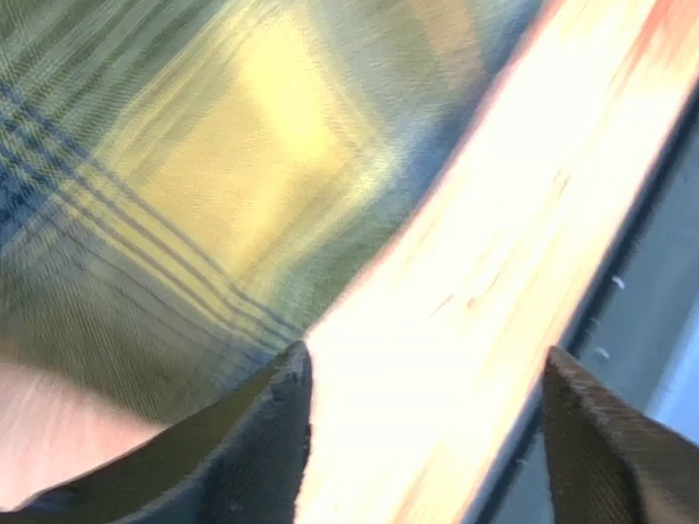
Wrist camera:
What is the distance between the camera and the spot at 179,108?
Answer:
roughly 166 mm
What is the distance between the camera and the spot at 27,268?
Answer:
roughly 151 mm
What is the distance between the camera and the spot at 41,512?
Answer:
roughly 71 mm
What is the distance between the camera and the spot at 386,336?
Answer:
roughly 238 mm
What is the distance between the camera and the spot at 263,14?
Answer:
roughly 176 mm
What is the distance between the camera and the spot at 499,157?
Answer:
roughly 260 mm
